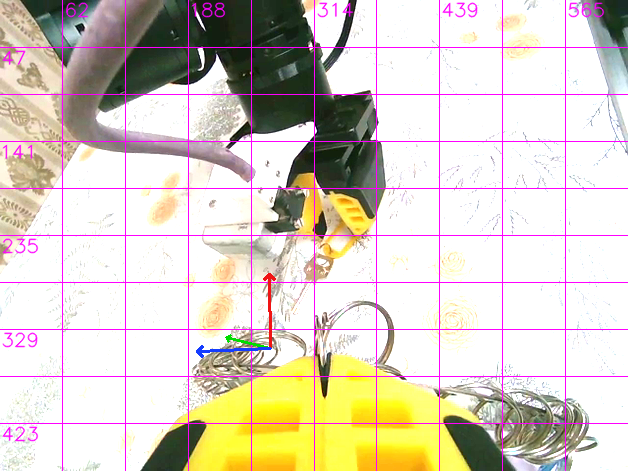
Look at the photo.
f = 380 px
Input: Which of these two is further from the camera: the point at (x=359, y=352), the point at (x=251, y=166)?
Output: The point at (x=359, y=352)
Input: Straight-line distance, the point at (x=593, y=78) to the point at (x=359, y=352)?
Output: 0.276 m
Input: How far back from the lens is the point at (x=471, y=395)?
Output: 0.217 m
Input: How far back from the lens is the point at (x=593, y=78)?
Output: 0.293 m
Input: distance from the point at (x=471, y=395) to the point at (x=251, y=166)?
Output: 0.176 m
